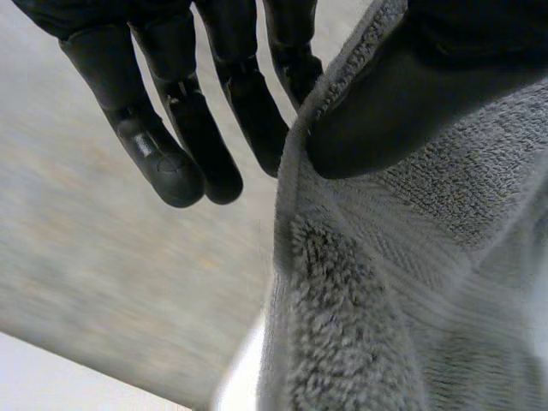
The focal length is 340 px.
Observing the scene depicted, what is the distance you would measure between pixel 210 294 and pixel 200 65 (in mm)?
430

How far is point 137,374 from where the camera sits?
612 mm

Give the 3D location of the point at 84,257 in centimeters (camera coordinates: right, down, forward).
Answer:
(-32.7, 8.4, 57.3)

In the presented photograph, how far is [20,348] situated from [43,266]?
0.415ft

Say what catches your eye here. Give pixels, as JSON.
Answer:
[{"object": "towel", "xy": [402, 282]}]

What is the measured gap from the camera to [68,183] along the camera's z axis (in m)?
0.560

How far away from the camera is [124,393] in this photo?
555 millimetres

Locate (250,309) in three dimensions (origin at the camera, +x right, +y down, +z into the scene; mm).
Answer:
(-49, 202, 671)

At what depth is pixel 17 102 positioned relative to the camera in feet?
1.740

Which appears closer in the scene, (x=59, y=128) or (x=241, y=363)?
(x=59, y=128)

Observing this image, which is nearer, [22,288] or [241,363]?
[22,288]

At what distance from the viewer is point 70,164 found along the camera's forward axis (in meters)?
0.559

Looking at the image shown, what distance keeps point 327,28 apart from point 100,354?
0.761m

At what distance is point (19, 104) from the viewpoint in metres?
0.531

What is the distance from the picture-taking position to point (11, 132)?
53.0cm

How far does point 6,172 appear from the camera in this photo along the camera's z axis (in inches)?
20.92

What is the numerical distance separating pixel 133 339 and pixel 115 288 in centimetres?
10.0

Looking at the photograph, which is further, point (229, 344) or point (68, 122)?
point (229, 344)
